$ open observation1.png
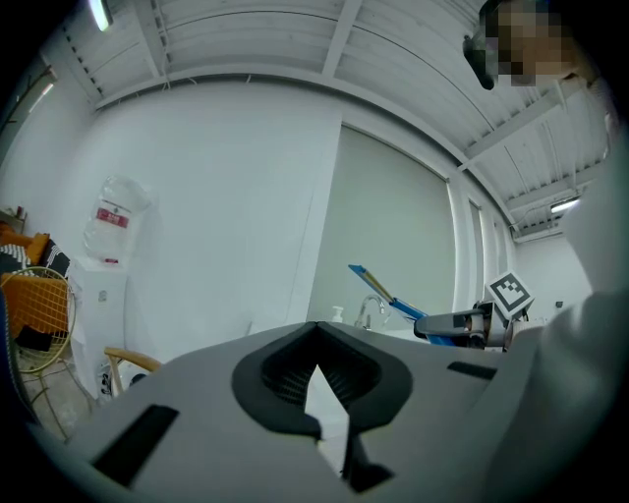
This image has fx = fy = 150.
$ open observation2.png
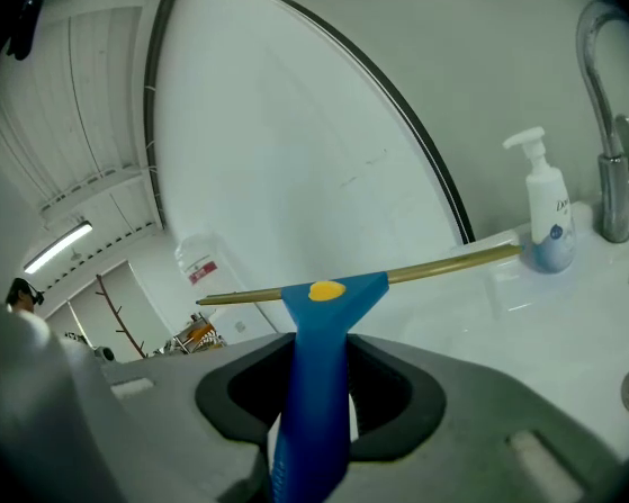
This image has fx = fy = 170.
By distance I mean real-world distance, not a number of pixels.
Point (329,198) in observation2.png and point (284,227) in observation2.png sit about 18.8 centimetres from each other.
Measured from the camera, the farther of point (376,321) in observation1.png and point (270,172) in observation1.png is point (376,321) in observation1.png.
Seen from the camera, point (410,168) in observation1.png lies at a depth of 123.7 centimetres.
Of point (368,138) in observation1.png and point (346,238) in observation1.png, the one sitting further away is point (368,138) in observation1.png.
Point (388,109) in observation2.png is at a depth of 20.2 centimetres.
